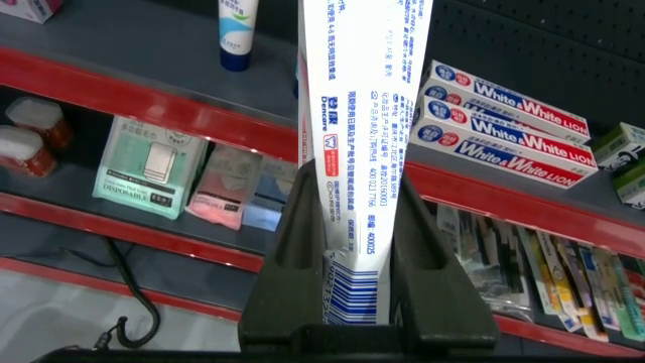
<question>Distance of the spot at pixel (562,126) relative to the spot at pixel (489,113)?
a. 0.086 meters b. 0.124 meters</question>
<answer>a. 0.086 meters</answer>
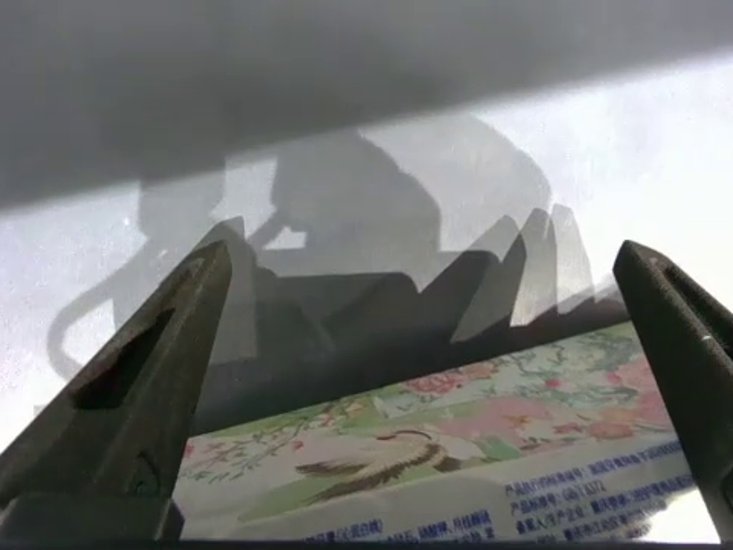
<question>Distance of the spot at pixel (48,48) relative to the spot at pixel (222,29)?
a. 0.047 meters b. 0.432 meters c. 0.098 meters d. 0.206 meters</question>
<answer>a. 0.047 meters</answer>
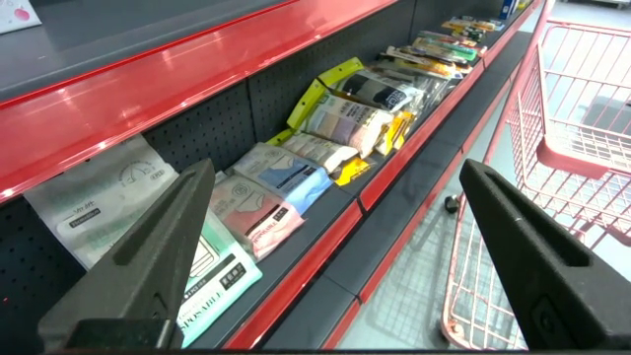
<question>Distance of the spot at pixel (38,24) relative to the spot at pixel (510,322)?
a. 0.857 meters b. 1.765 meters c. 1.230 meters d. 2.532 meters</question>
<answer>c. 1.230 meters</answer>
